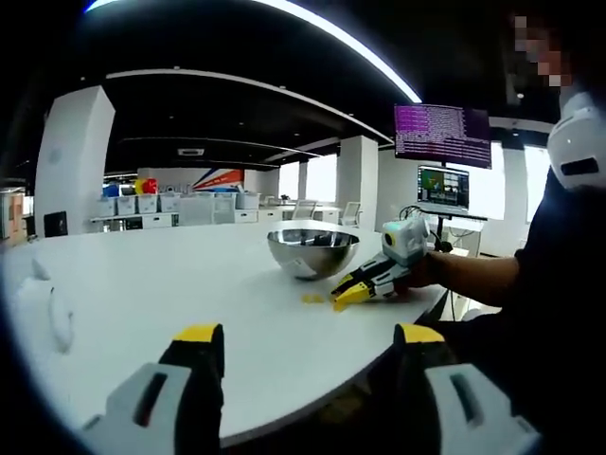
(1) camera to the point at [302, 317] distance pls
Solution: 27.7 centimetres
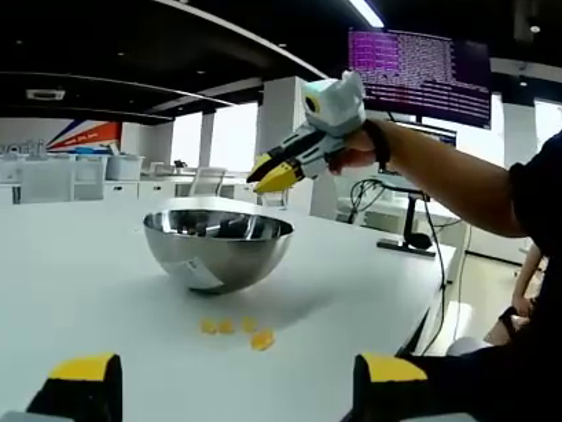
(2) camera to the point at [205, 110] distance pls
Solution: 556.4 centimetres
